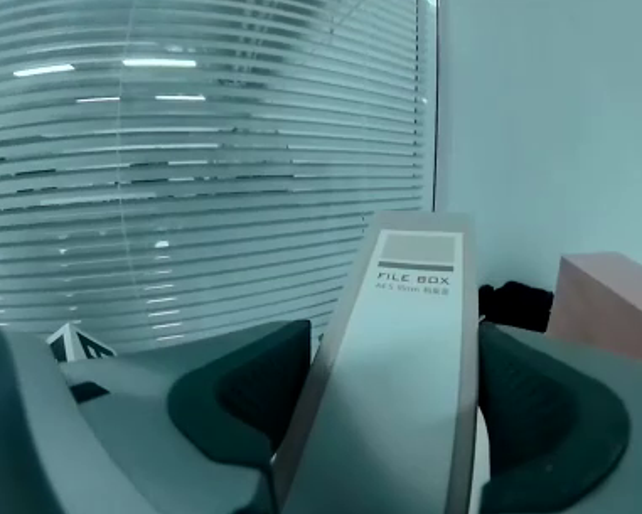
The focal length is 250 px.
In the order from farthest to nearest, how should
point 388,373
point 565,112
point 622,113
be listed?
point 565,112 → point 622,113 → point 388,373

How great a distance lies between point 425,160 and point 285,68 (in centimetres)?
32.4

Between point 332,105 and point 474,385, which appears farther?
point 332,105

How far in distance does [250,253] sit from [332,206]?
15.9 centimetres

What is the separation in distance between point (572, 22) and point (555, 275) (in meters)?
0.654

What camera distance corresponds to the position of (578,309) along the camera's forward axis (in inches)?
4.77

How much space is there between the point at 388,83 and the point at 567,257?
0.445 m

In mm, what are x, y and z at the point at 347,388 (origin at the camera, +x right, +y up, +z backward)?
(7, -44, -84)

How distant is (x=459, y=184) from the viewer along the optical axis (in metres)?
0.477

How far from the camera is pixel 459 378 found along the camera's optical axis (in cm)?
7.3

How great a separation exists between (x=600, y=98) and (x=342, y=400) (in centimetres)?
70.3

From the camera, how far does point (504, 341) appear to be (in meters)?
0.065

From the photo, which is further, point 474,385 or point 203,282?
point 203,282

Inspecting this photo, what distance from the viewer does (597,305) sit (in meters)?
0.101

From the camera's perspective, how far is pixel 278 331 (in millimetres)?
89

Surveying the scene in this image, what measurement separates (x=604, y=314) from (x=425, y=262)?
12.5 cm

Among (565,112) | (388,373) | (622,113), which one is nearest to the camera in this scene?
(388,373)

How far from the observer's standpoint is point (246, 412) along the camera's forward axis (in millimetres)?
69

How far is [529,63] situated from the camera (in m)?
0.375

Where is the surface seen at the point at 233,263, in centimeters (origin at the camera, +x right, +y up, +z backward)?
(-13.7, -1.3, -41.5)

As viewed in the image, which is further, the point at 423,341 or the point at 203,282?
the point at 203,282

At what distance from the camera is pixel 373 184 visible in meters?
0.467

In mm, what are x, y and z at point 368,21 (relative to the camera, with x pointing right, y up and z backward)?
(63, 437, -347)
